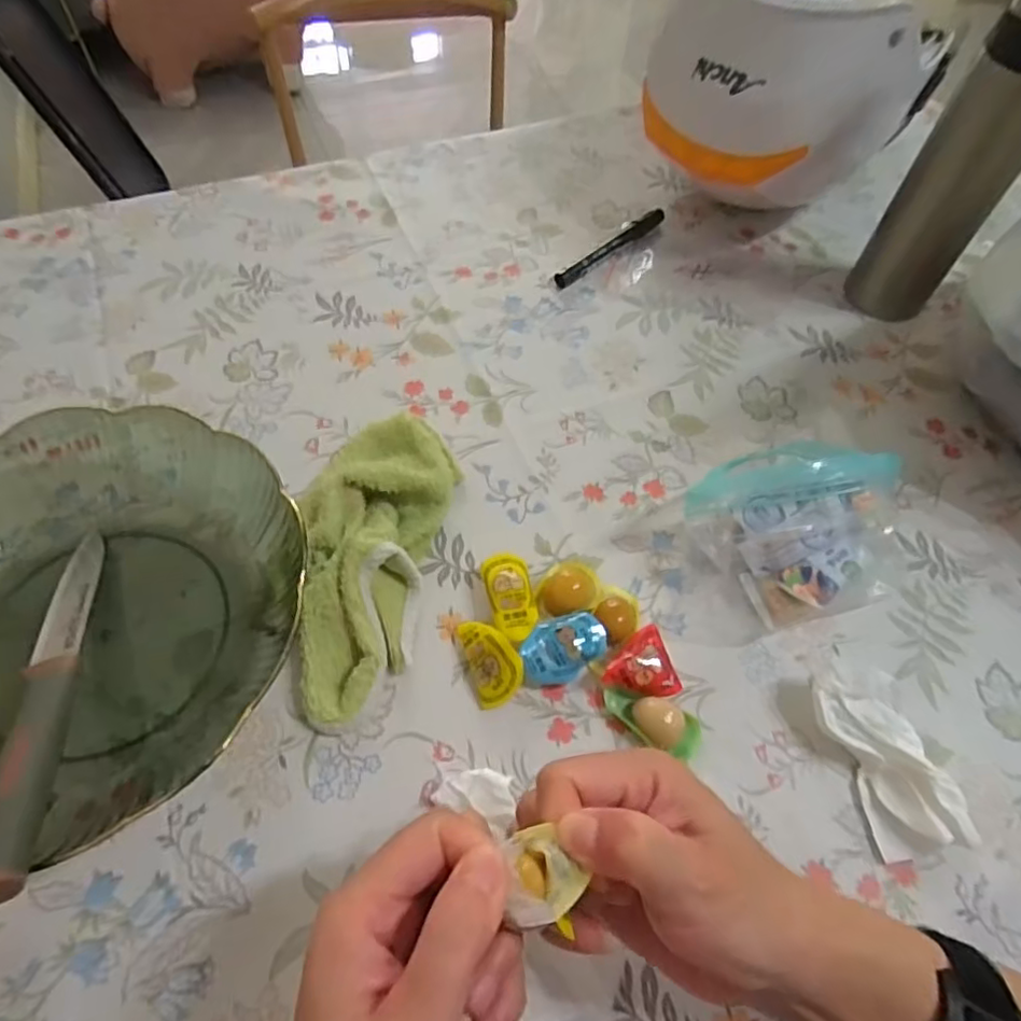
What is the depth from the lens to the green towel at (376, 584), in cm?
37.9
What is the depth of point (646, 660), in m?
0.345
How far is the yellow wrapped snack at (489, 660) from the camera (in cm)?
35.4
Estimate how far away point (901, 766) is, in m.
0.319
